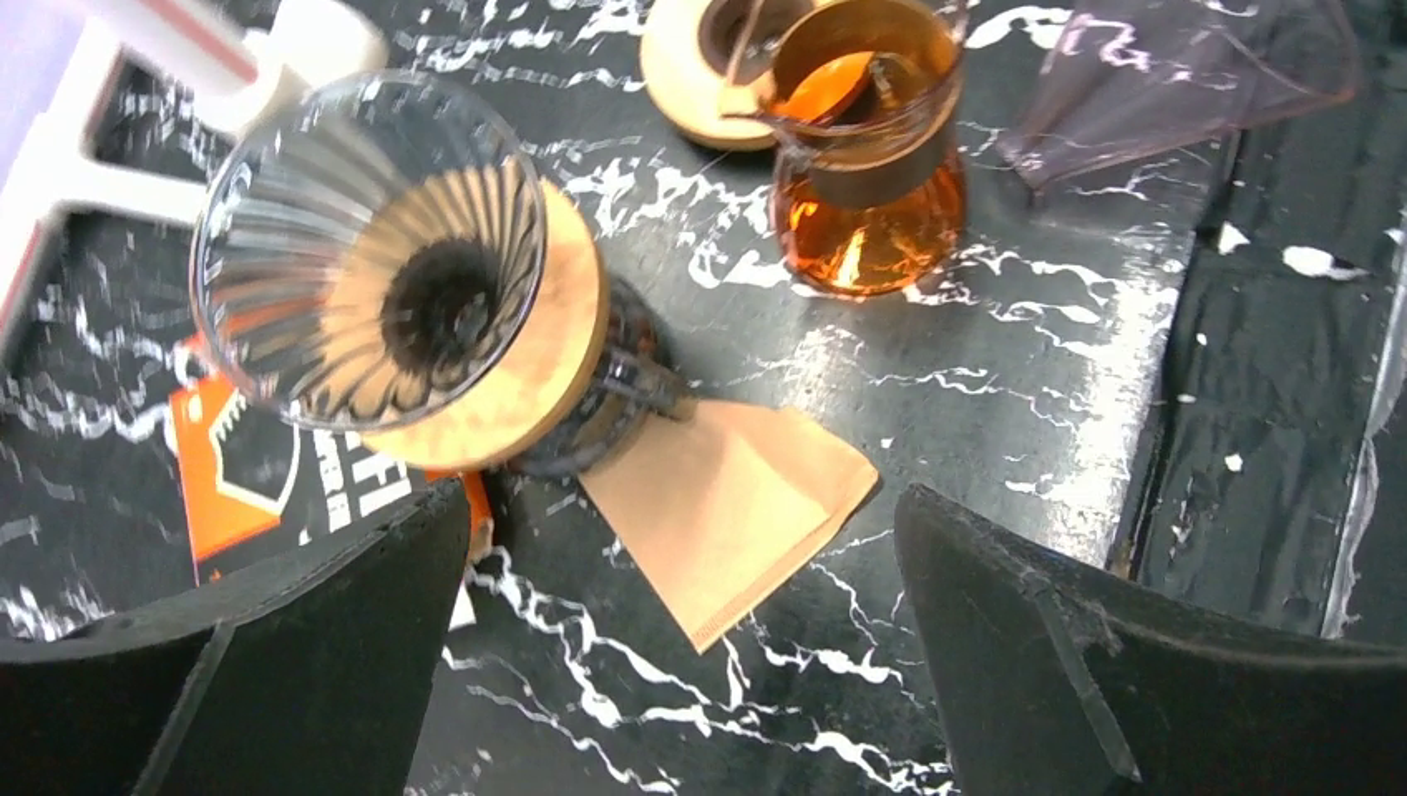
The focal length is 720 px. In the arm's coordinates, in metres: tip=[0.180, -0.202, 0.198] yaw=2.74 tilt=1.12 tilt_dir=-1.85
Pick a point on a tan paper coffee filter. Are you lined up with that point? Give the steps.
Tan paper coffee filter: pixel (730, 490)
Spot straight below the gripper: (785, 533)
Offset right in the picture ≈ -0.024 m
Offset up in the picture ≈ 0.021 m
Picture right, in the arm's axes = (cos(yaw), sin(yaw)) = (cos(2.74), sin(2.74)) = (-0.920, 0.391)
Picture up, in the arm's axes = (-sin(yaw), cos(yaw)) = (-0.391, -0.920)
Move = offset right × picture right + offset up × picture up = -0.024 × (-0.920, 0.391) + 0.021 × (-0.391, -0.920) = (0.014, -0.029) m
Goal = tip + move = (0.180, -0.202) + (0.014, -0.029) = (0.194, -0.231) m
Distance to move = √(0.014² + (-0.029)²) = 0.032 m
Lined up (within 0.02 m)? 0.032 ≥ 0.02, so no
